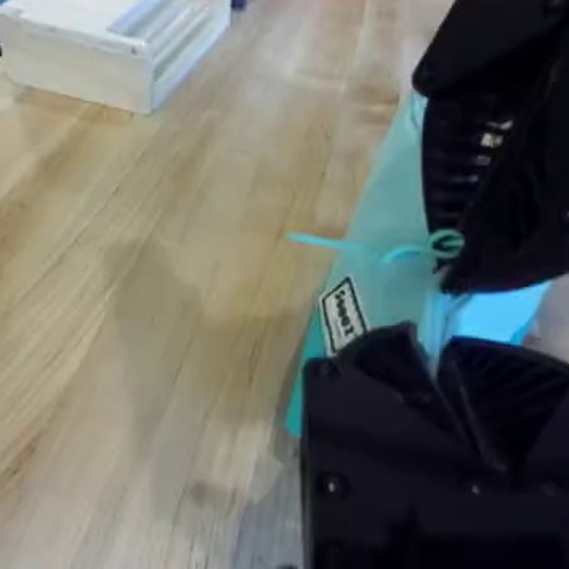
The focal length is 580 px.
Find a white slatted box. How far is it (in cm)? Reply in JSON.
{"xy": [114, 39], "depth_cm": 38.9}
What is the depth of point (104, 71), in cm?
40.8
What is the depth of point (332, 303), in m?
0.236
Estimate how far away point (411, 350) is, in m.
0.157
